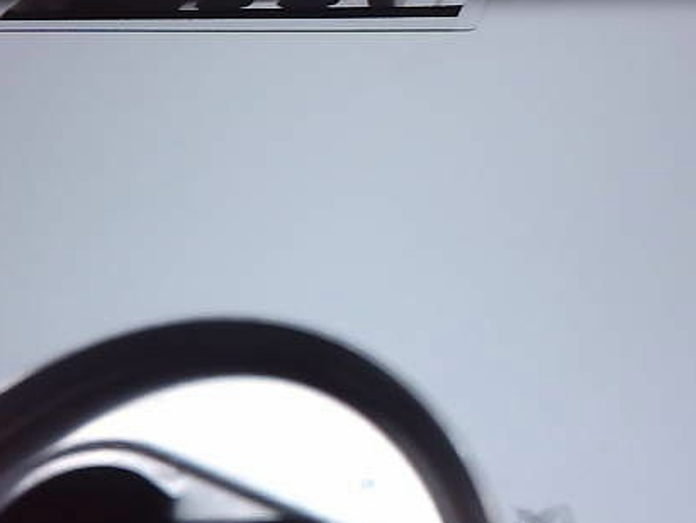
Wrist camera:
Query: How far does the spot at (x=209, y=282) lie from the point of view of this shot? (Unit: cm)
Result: 32.7 centimeters.
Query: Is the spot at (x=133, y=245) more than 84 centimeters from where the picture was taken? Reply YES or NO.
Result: NO.
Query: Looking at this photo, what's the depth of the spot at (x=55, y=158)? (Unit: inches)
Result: 16.9 inches.
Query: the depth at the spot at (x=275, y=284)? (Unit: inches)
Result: 12.5 inches.
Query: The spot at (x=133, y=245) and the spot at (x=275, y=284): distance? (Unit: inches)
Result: 3.2 inches.
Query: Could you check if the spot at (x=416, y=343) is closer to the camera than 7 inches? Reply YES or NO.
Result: NO.
